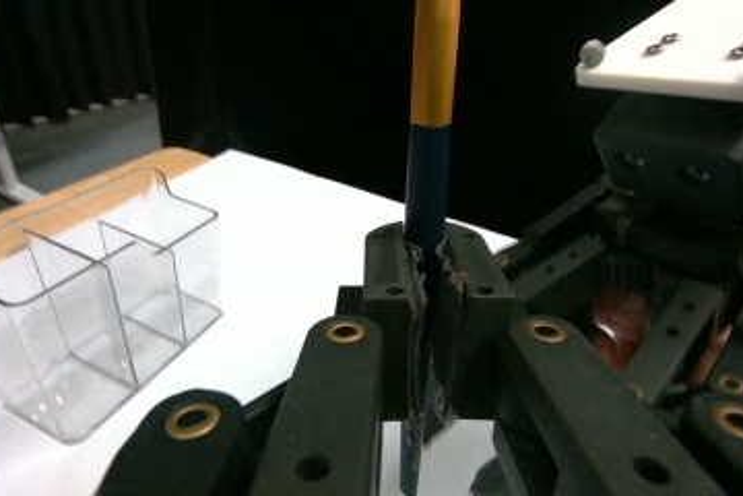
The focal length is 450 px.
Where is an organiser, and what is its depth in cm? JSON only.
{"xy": [81, 290], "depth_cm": 20.9}
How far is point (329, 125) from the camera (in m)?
1.003
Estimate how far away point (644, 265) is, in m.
0.154
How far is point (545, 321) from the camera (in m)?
0.075
